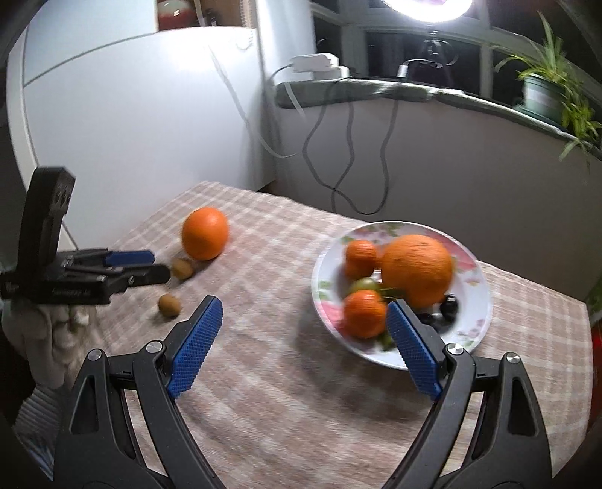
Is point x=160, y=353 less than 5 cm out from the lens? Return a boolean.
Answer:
False
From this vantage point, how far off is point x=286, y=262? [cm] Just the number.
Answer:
27.7
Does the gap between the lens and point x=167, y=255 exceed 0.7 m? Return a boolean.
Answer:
False
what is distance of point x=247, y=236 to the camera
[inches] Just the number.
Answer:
12.8
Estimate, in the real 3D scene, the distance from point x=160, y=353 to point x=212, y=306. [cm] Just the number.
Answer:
4.0
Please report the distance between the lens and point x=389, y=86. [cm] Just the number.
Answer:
40.7
